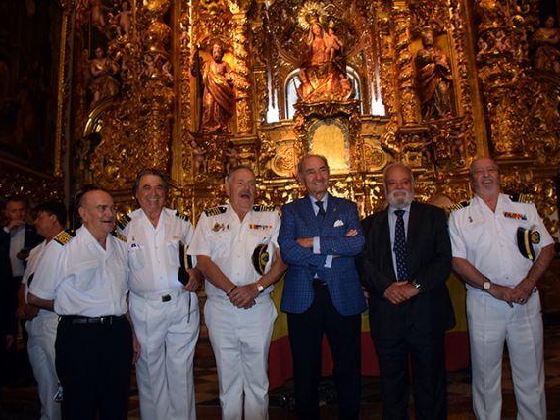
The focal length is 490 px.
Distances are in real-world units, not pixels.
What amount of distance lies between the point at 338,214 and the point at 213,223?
2.89ft

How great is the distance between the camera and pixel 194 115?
9149 mm

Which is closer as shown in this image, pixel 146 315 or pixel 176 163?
pixel 146 315

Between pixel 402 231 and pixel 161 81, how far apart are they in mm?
6508

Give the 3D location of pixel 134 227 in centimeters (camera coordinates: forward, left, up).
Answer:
(332, 98, -12)

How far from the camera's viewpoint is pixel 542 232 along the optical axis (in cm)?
323

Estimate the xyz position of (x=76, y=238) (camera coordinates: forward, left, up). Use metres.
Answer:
(2.85, 1.18, -0.17)

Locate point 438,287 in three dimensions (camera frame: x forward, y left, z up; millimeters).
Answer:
(3100, -1020, -494)

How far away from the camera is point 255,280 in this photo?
11.0 feet

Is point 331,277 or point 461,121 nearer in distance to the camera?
point 331,277

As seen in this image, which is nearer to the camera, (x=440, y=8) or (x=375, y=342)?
(x=375, y=342)

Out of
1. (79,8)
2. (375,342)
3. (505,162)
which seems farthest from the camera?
(79,8)

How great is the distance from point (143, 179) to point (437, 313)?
84.1 inches

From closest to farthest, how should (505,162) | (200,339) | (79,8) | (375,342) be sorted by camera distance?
(375,342), (200,339), (505,162), (79,8)

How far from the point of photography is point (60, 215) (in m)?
3.75

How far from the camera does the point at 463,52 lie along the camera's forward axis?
8.99 meters

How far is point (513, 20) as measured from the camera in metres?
8.82

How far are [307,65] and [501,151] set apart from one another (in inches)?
154

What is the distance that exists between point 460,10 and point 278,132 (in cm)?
416

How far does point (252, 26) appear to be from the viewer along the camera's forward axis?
32.5ft

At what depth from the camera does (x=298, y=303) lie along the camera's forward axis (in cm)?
309

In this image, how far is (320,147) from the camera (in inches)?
369

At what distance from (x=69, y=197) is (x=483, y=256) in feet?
26.1
